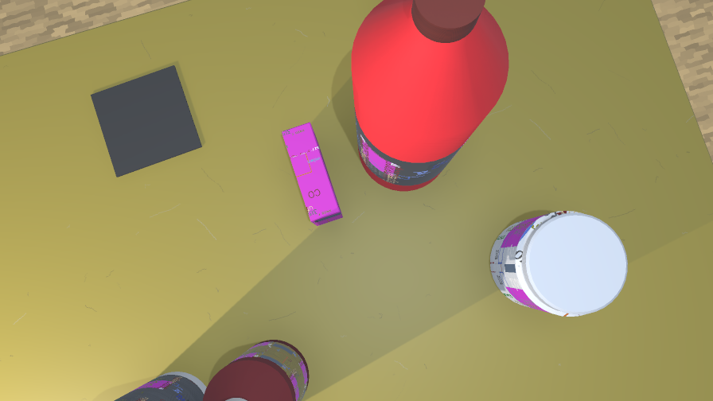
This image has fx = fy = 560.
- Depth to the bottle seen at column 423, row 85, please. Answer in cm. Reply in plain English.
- The bottle seen at column 423, row 85 has a depth from the camera of 27.8 cm.
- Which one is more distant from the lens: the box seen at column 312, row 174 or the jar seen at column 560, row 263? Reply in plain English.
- For the box seen at column 312, row 174 versus the jar seen at column 560, row 263, the deeper object is the box.
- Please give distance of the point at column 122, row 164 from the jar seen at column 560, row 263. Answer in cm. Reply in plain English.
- The estimated distance from the jar seen at column 560, row 263 to the point at column 122, row 164 is 40.7 cm.
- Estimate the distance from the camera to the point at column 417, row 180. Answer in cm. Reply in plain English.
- Looking through the camera, the point at column 417, row 180 is about 47.1 cm away.
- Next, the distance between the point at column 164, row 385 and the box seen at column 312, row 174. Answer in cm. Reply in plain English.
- Straight-line distance, the point at column 164, row 385 to the box seen at column 312, row 174: 21.6 cm.
